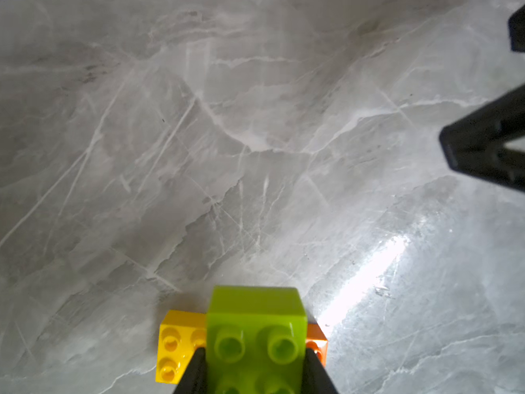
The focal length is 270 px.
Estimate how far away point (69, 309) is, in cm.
16.5
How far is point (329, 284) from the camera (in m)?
0.170
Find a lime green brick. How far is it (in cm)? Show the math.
Position in the image: (255, 318)
Endpoints: (208, 370), (301, 371)
Apparent size = √((301 − 208)² + (371 − 370)²) = 93 px
Actual size ≈ 2.9 cm
Distance = focal length × actual size / apparent size = 270 × 2.9 / 93 = 8.4 cm
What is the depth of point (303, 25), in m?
0.159
